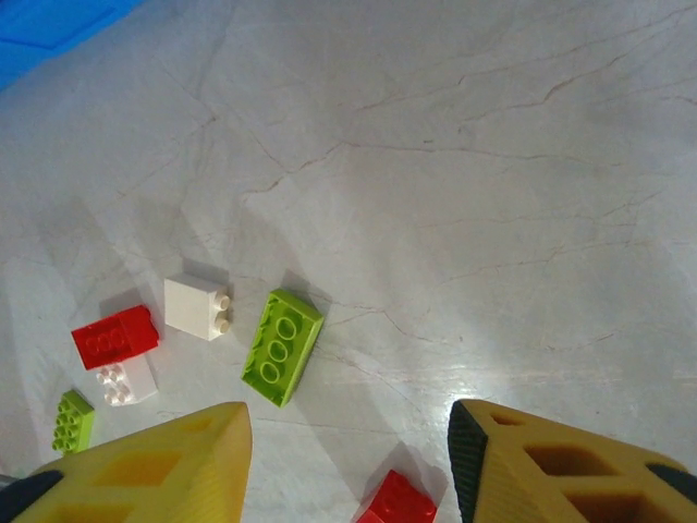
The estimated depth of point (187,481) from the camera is 6 centimeters.
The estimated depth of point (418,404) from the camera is 22 centimeters.
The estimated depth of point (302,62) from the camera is 21 centimeters.
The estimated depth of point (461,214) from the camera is 19 centimeters.
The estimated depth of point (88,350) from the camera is 31 centimeters.
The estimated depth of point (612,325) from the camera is 17 centimeters.
